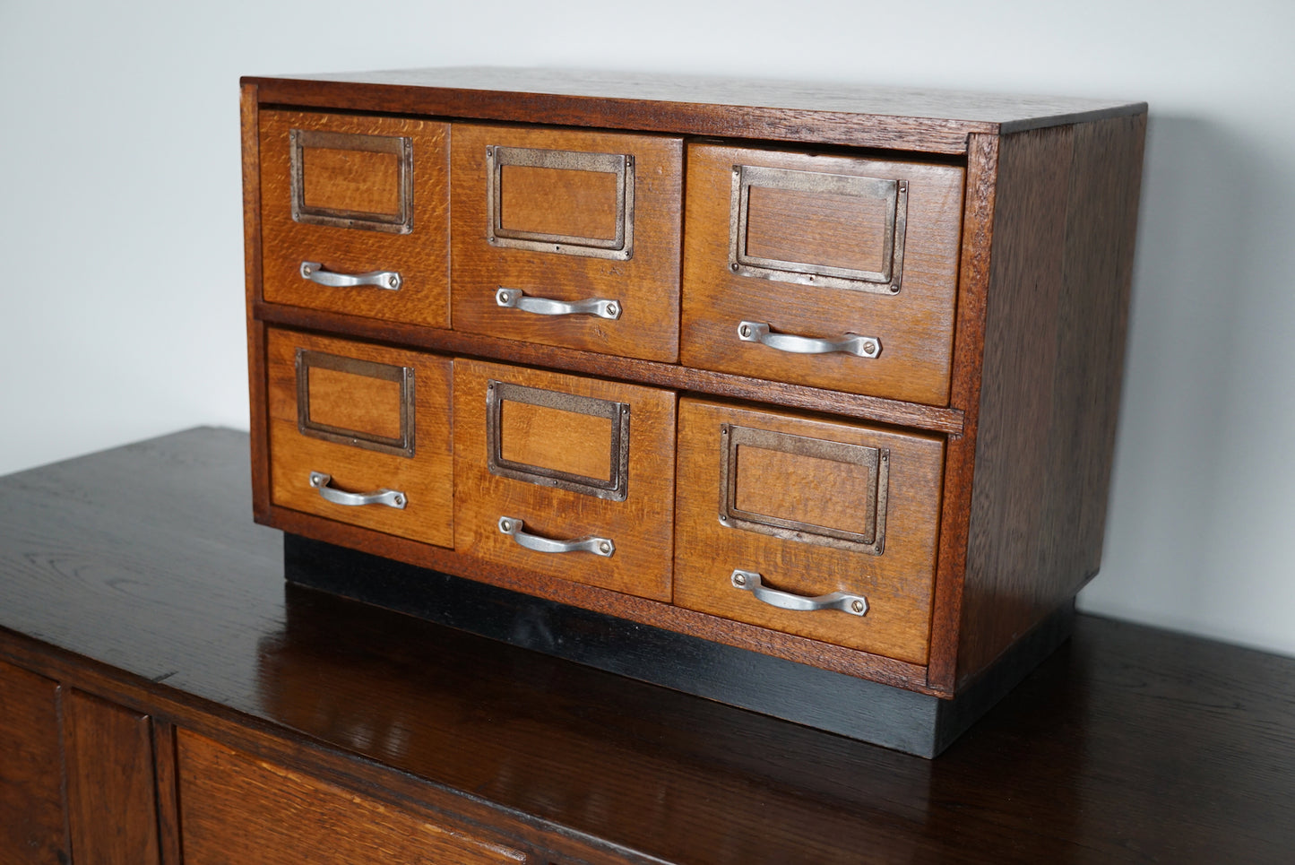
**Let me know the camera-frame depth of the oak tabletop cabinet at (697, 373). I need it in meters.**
1.20

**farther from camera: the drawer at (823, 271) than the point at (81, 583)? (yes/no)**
No.

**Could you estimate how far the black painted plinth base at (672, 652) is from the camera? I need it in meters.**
1.28

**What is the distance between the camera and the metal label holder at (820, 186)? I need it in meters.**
1.14

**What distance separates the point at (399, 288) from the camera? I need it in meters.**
1.31

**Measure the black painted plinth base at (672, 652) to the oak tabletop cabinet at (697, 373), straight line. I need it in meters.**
0.19

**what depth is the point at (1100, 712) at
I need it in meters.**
1.27

